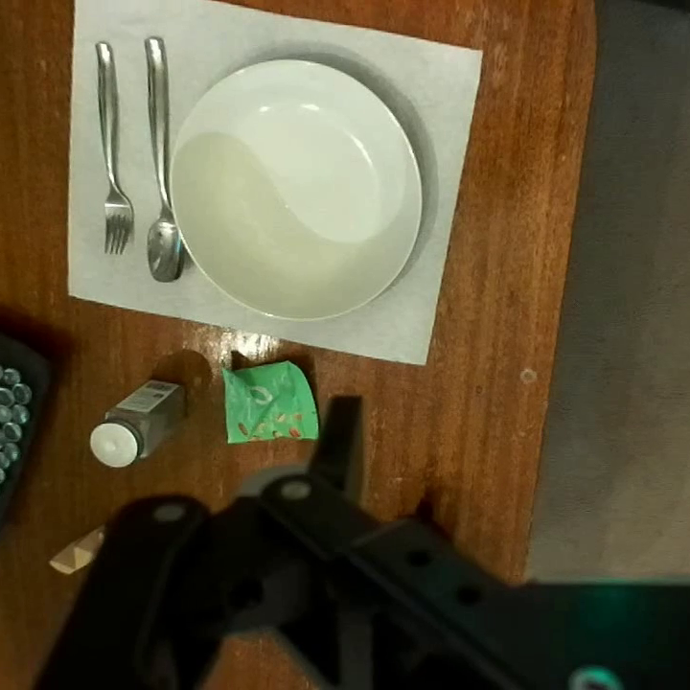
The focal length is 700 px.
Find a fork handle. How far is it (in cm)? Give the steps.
Location: (106, 87)
Opposite edges: (106, 42), (111, 183)
Span in pixels = sqrt((111 - 106)**2 + (183 - 42)**2) = 141 px
Physical span ~ 11.9 cm
Depth = focal length * physical span / span in pixels = 700 * 11.9 / 141 = 59.1 cm
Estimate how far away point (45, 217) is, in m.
0.659
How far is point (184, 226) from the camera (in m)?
0.617
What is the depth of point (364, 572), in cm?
8.9
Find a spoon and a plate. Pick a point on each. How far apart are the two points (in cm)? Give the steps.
Spoon: pixel (166, 252), depth ~ 65.3 cm
Plate: pixel (298, 195), depth ~ 62.3 cm
Difference across the image ~ 13.6 cm
Depth difference = 65.3 - 62.3 = 3.0 cm
Straight-line distance = sqrt(difference across the image**2 + depth difference**2) = sqrt(13.6**2 + 3.0**2) = 13.9 cm
